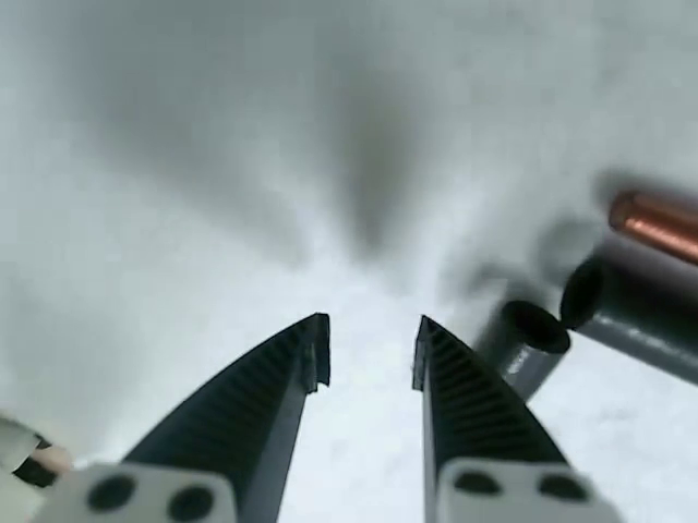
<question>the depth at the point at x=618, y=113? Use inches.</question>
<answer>4.0 in.</answer>
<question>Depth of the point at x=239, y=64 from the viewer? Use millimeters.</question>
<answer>109 mm.</answer>
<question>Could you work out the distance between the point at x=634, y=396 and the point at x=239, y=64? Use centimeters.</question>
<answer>13.4 cm.</answer>
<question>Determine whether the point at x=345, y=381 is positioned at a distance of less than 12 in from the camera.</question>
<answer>Yep.</answer>
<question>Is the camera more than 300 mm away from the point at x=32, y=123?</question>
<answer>Nope.</answer>
